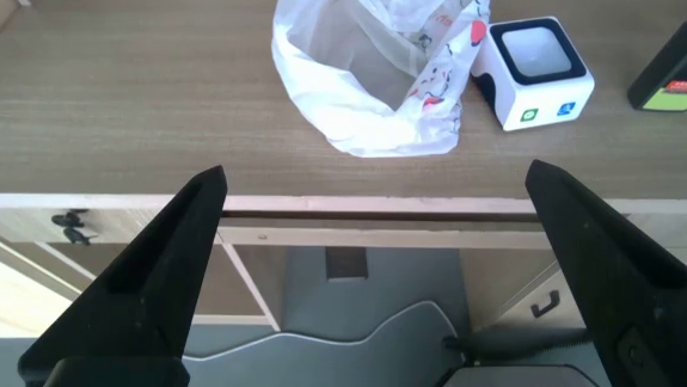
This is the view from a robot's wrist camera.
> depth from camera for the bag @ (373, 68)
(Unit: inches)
19
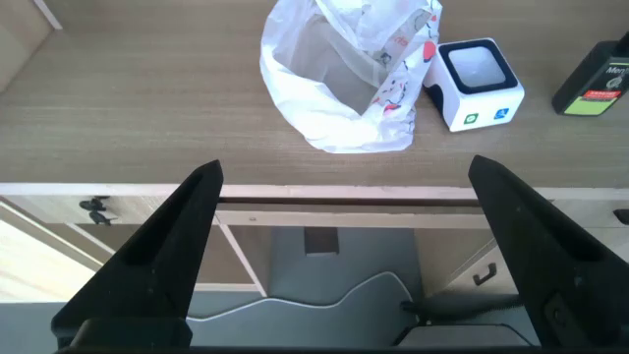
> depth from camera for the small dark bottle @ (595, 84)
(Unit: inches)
16
